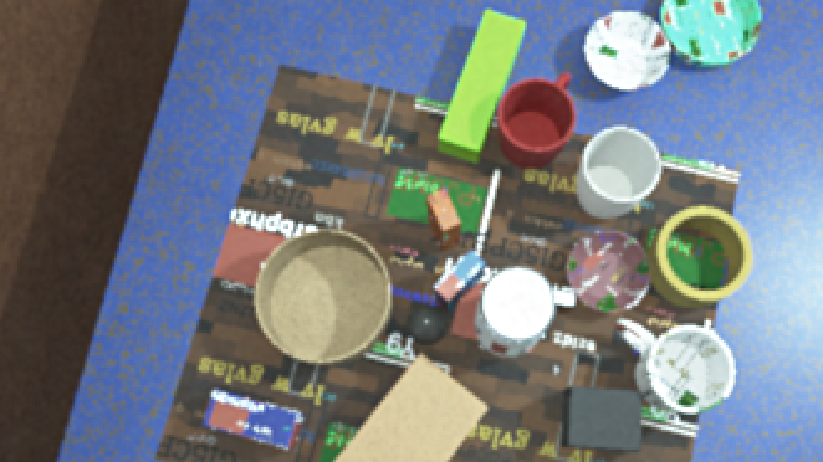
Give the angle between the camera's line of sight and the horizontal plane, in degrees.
75 degrees.
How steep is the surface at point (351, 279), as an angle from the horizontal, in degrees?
0 degrees.
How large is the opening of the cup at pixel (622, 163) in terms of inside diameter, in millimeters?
70 millimetres.
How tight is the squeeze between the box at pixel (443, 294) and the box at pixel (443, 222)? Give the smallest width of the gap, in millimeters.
23 millimetres.
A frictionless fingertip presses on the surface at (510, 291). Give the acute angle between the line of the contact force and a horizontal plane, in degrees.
90 degrees.
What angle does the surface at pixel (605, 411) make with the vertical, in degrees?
90 degrees.
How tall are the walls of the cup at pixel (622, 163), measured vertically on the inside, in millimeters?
85 millimetres.
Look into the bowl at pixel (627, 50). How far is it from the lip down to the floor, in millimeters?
27 millimetres.
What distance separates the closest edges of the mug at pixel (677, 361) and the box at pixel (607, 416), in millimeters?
8 millimetres.
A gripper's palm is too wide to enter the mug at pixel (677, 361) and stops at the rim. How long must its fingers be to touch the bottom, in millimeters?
63 millimetres.
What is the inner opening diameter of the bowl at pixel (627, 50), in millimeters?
85 millimetres.
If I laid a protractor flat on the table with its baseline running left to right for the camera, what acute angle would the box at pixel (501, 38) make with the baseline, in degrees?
70 degrees.
